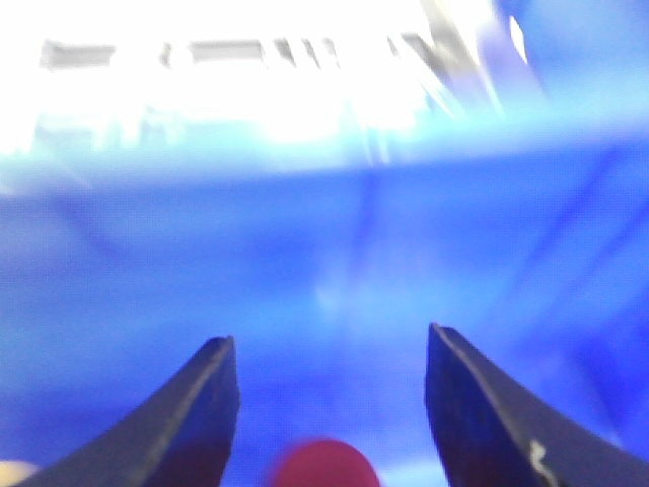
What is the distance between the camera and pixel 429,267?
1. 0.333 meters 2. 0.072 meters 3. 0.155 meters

3.

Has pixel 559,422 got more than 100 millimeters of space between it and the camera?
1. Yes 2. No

2.

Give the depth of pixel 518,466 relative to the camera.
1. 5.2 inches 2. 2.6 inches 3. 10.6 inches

2.

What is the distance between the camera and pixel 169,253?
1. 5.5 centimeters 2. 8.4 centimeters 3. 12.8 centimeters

3.

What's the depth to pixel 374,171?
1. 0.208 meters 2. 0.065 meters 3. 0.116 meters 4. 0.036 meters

3.

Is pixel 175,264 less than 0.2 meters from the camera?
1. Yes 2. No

1.

